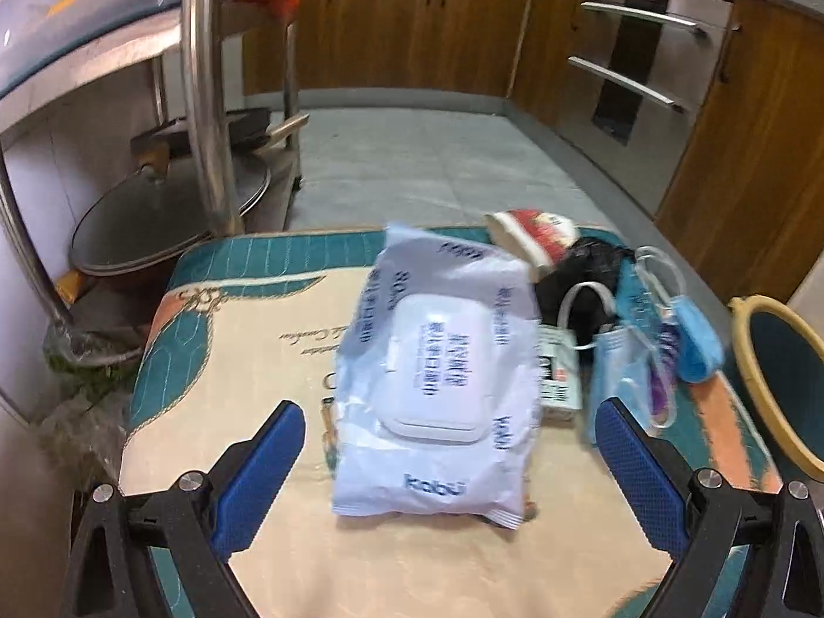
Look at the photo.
[request] Judging by the image, which way, down or up, should the cushion at (452, 573) go to reach the white wet-wipe pack?
[reply] up
[request] Is the white wet-wipe pack too wide to fit between gripper fingers opened all the way to 7 centimetres? Reply YES or NO.
[reply] YES
